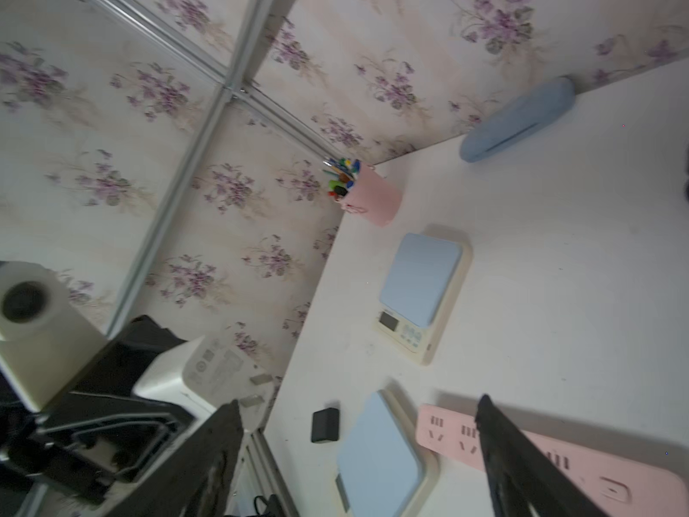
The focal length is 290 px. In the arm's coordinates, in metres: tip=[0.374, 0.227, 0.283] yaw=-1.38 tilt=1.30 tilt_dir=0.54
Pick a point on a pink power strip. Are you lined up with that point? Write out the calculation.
Pink power strip: pixel (631, 489)
Spot straight below the gripper: (610, 470)
Gap right in the image: about 0.007 m
Gap up in the image: about -0.011 m
Image right, in the arm's axes = (cos(yaw), sin(yaw)) = (cos(-1.38), sin(-1.38)) = (0.190, -0.982)
Image up, in the arm's axes = (-sin(yaw), cos(yaw)) = (0.982, 0.190)
Move = gap right * image right + gap up * image up = 0.007 * (0.190, -0.982) + (-0.011) * (0.982, 0.190) = (-0.009, -0.009) m
Target = tip + move = (0.374, 0.227) + (-0.009, -0.009) = (0.365, 0.218) m
Distance to move = sqrt((-0.009)^2 + (-0.009)^2) = 0.013 m
Lined up (within 0.02 m)? 0.013 < 0.02, so yes
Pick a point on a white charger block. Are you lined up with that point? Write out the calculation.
White charger block: pixel (202, 375)
Spot straight below the gripper: (610, 470)
Gap right in the image: about -0.090 m
Gap up in the image: about 0.029 m
Image right, in the arm's axes = (cos(yaw), sin(yaw)) = (cos(-1.38), sin(-1.38)) = (0.190, -0.982)
Image up, in the arm's axes = (-sin(yaw), cos(yaw)) = (0.982, 0.190)
Move = gap right * image right + gap up * image up = -0.090 * (0.190, -0.982) + 0.029 * (0.982, 0.190) = (0.011, 0.094) m
Target = tip + move = (0.374, 0.227) + (0.011, 0.094) = (0.385, 0.321) m
Distance to move = sqrt(0.011^2 + 0.094^2) = 0.095 m
Lined up (within 0.02 m)? 0.095 >= 0.02, so no
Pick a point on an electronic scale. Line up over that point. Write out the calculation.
Electronic scale: pixel (429, 267)
Spot straight below the gripper: (610, 470)
Gap right in the image: about -0.120 m
Gap up in the image: about 0.239 m
Image right, in the arm's axes = (cos(yaw), sin(yaw)) = (cos(-1.38), sin(-1.38)) = (0.190, -0.982)
Image up, in the arm's axes = (-sin(yaw), cos(yaw)) = (0.982, 0.190)
Move = gap right * image right + gap up * image up = -0.120 * (0.190, -0.982) + 0.239 * (0.982, 0.190) = (0.212, 0.163) m
Target = tip + move = (0.374, 0.227) + (0.212, 0.163) = (0.586, 0.390) m
Distance to move = sqrt(0.212^2 + 0.163^2) = 0.267 m
Already lined up (within 0.02 m)? 0.267 >= 0.02, so no
